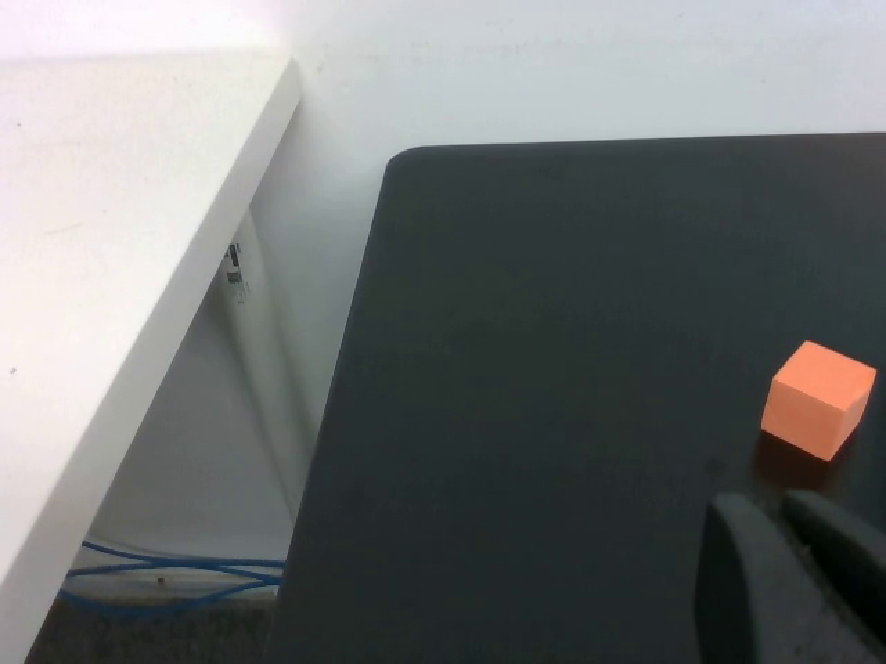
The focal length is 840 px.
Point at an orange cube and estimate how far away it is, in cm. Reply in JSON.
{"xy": [820, 393], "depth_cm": 37.4}
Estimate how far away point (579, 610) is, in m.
0.336
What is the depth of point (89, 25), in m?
0.594
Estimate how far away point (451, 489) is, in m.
0.385
